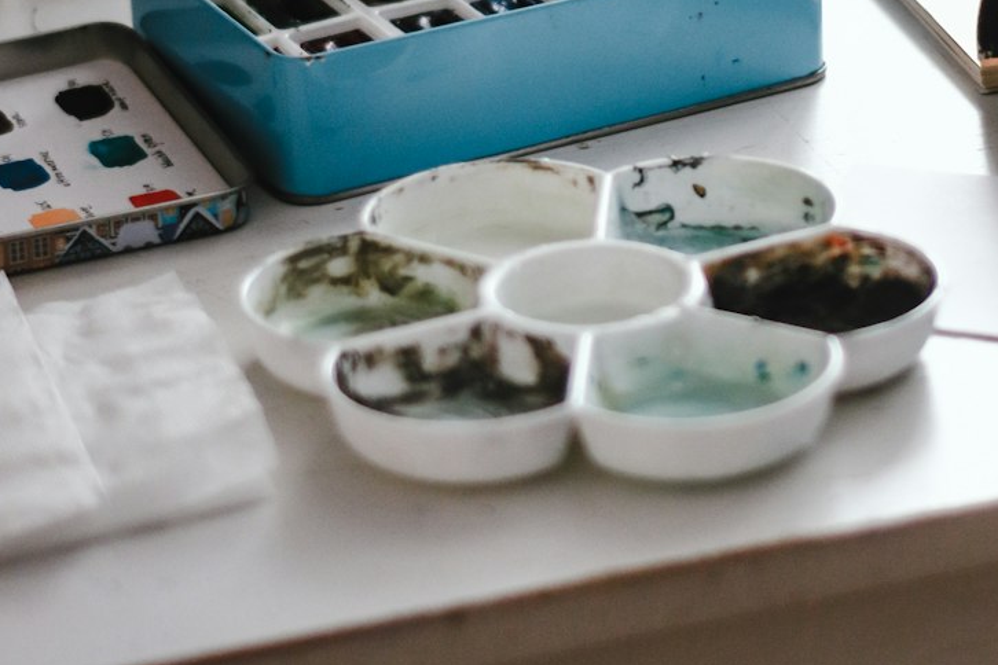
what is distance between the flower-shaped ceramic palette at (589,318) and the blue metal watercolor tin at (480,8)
0.143 m.
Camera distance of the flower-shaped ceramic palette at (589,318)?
0.805 m.
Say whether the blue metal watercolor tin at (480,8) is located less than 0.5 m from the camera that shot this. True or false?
False.
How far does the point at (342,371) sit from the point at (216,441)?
0.031 m.
